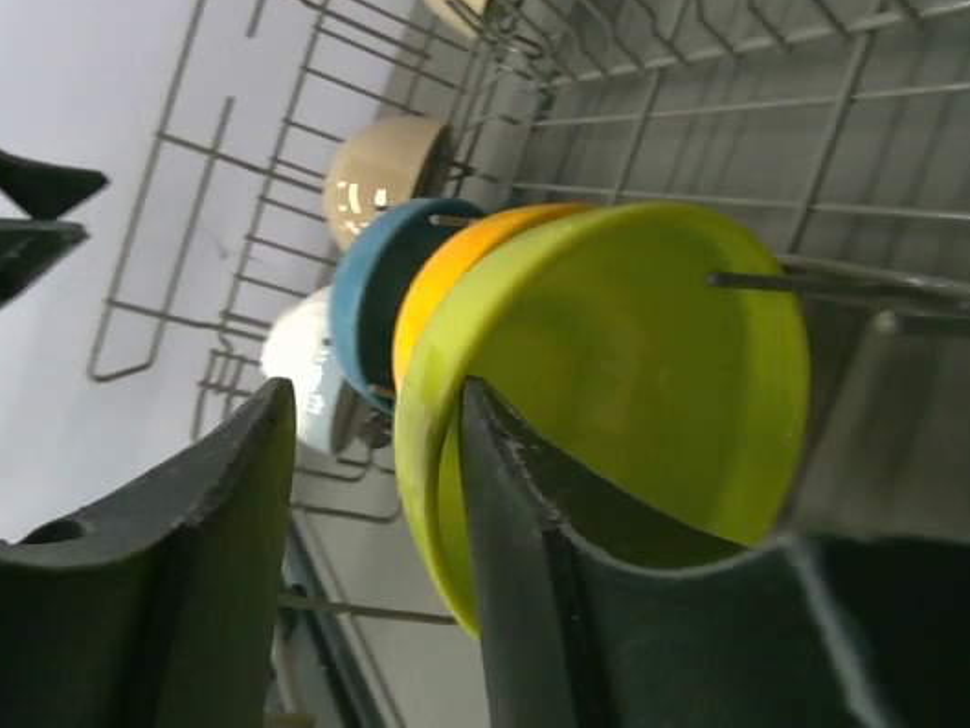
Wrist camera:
To get my fingers lined up with the yellow-green bowl near <671, 379>, which way and how far do I move sideways? No need to be exact. Right 86 millimetres.
How much more must the gripper move forward for its fingers to be level with the beige bowl near <388, 166>? No need to be exact. 262 millimetres.
Am I, at my fingertips, closer than 420 millimetres to the blue bowl near <377, 273>? Yes.
